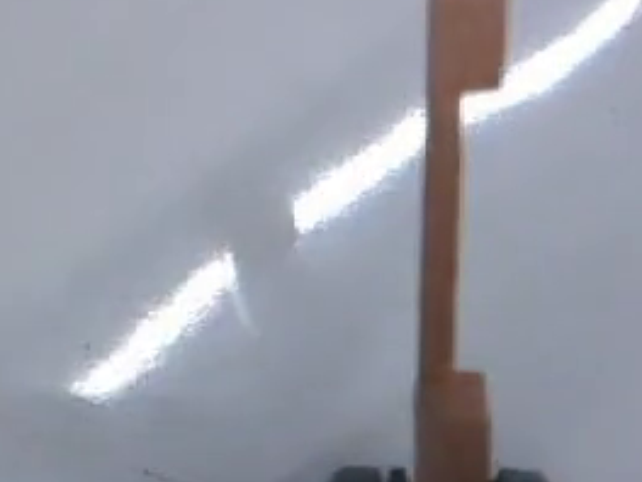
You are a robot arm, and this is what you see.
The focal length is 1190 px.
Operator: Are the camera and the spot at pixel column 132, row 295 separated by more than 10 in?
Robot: No
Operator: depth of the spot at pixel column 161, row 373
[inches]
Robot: Close to 6.4 in.
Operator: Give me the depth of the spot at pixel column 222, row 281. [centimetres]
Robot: I'd say 16.7 cm.
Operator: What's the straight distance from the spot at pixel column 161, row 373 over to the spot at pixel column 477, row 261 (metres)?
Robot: My estimate is 0.047 m.
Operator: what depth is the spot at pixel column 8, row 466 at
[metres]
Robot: Roughly 0.157 m.
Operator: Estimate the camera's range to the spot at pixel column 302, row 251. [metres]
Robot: Roughly 0.169 m.
